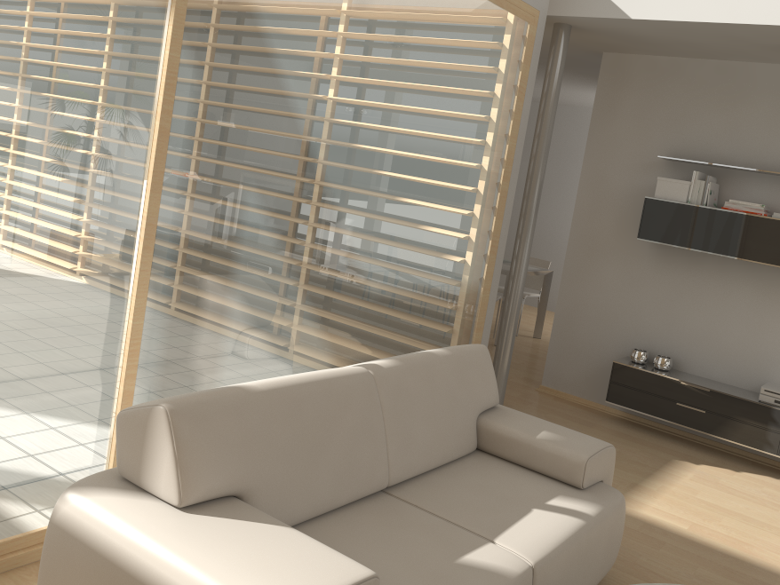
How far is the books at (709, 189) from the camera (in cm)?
547.8
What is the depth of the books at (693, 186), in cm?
553.1
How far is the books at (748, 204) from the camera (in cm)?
532.4
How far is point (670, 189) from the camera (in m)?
5.502
